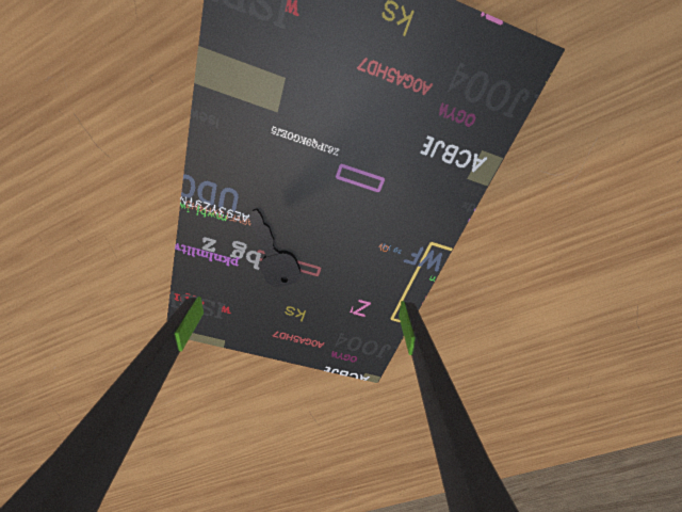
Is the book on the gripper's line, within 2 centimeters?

No.

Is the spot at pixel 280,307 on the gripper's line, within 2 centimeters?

No.

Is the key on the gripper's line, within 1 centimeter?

No.

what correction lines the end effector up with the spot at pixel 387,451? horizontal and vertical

5.3 centimeters to the right; 20.7 centimeters down.

